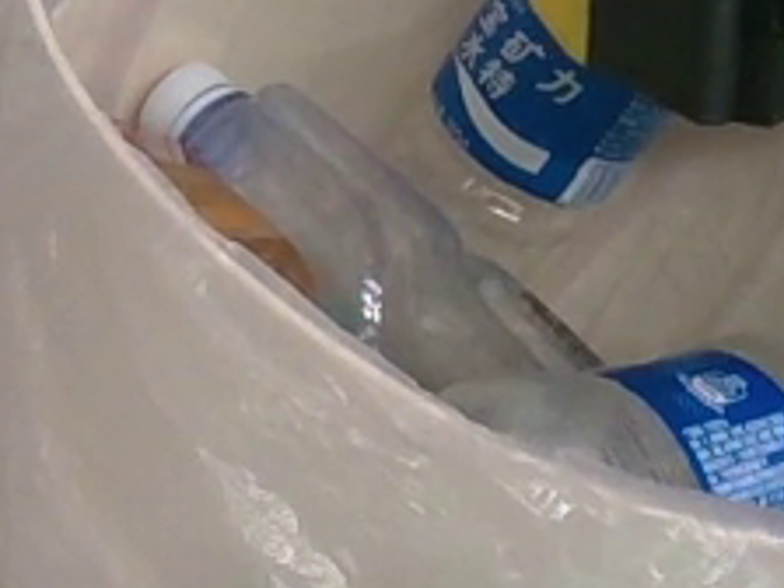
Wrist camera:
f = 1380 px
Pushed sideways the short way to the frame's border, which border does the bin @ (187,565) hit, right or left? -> Left
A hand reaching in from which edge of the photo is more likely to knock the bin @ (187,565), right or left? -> Left
